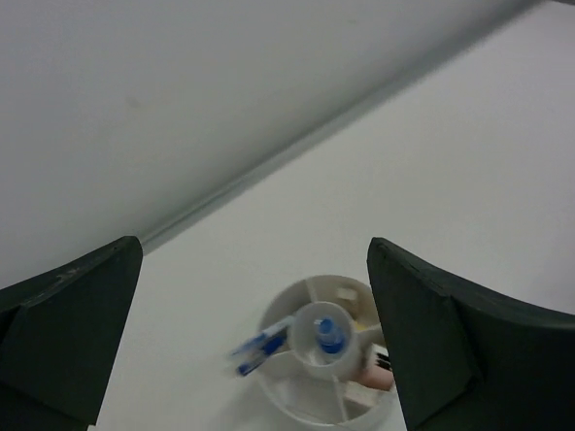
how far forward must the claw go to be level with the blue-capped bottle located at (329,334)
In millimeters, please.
Roughly 38 millimeters.
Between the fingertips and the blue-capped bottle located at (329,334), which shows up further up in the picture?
The fingertips.
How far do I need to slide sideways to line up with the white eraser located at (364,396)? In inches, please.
Right by 3.8 inches.
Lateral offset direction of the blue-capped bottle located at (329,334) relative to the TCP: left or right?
Right.
